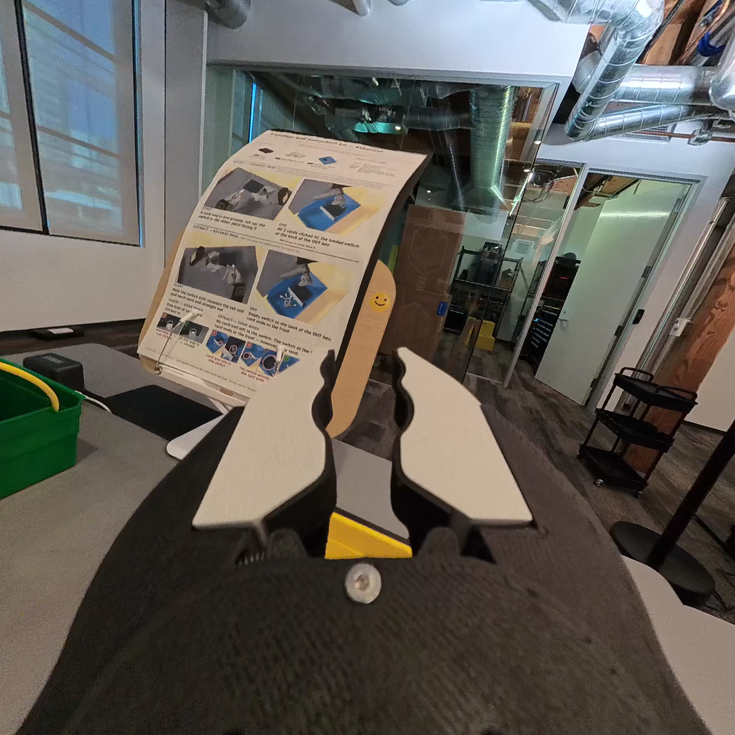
Say whether the point at [155, 597] is located less than 0.03 m from the camera that shot this.
A: No B: Yes
Answer: A: No
Estimate how far from the lens the point at [196, 238] is.
A: 0.44 m B: 0.25 m C: 0.76 m
Answer: A: 0.44 m
Is the point at [272, 137] less than 0.26 m away from where the picture was taken?
A: Yes B: No
Answer: B: No
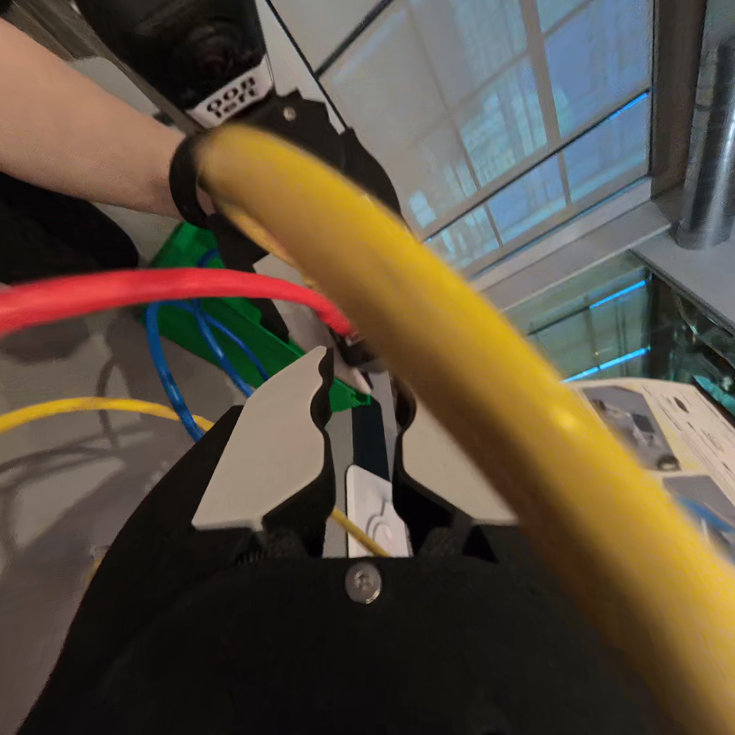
Say whether the point at [459, 691] is located less than 0.02 m from the camera that shot this.
A: Yes B: No
Answer: B: No
Estimate how far from the lens the point at [458, 564] is.
A: 0.02 m B: 0.01 m C: 0.05 m D: 0.11 m
Answer: C: 0.05 m
Is the point at [704, 536] less than 0.6 m away from where the picture was taken?
A: Yes B: No
Answer: A: Yes
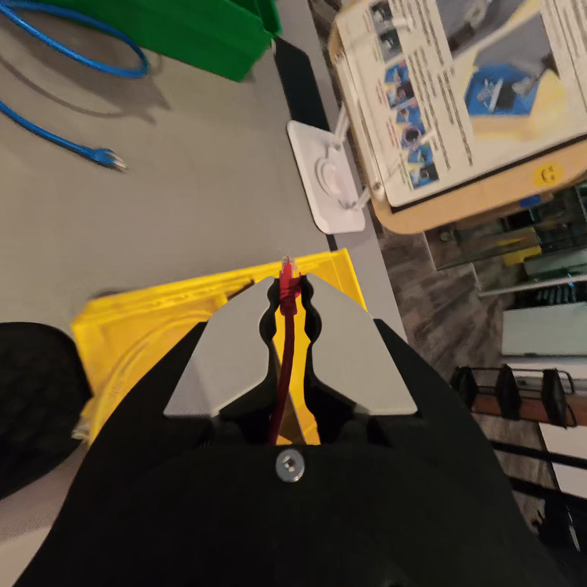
Say whether the point at [33, 352] is located less than 0.08 m from the camera that shot this.
A: Yes B: No
Answer: B: No
Estimate how far from the lens the point at [564, 572] is.
A: 0.70 m B: 3.10 m C: 1.48 m
Answer: A: 0.70 m
Is the point at [413, 57] less than 0.1 m away from where the picture was taken?
A: No B: Yes
Answer: A: No
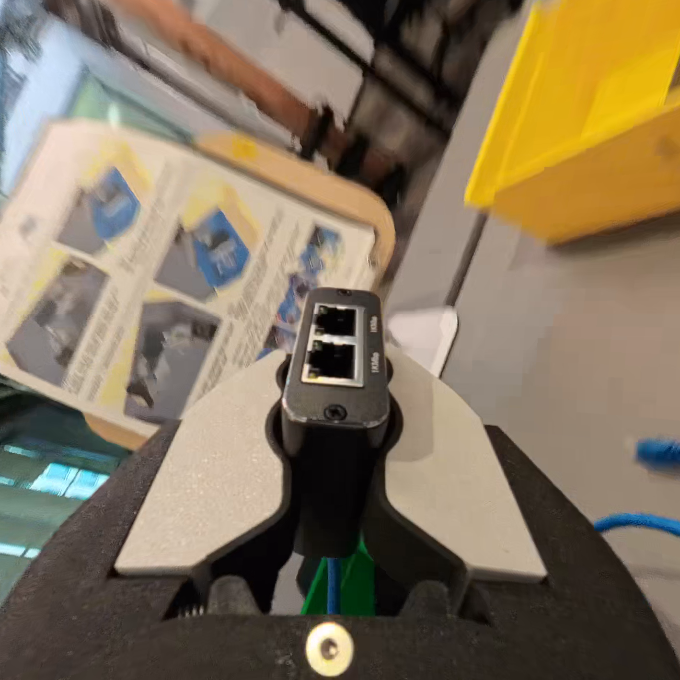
Say whether the point at [252, 115] is located less than 6 m from the camera that shot this.
A: Yes B: No
Answer: A: Yes
Estimate how far from the lens the point at [355, 291] is.
A: 0.18 m B: 0.07 m C: 0.11 m
Answer: C: 0.11 m
Is the point at [481, 321] less than 0.62 m away from where the picture was taken?
A: No B: Yes
Answer: B: Yes
